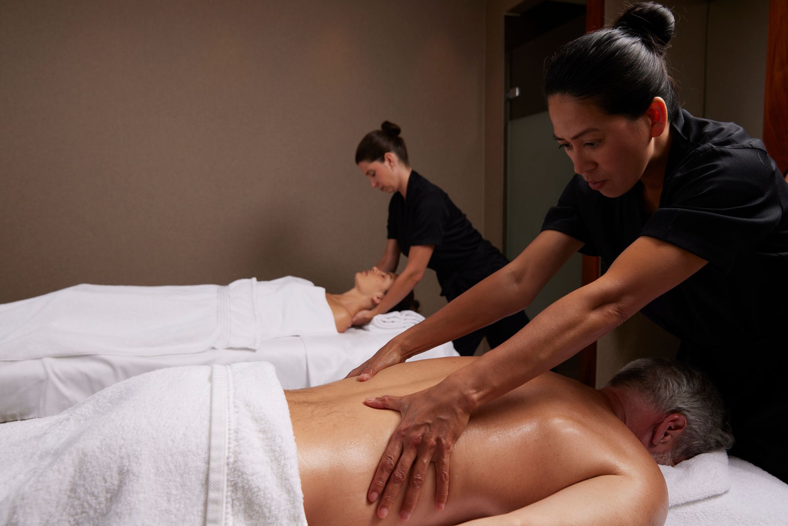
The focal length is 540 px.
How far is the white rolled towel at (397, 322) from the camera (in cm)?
242.4
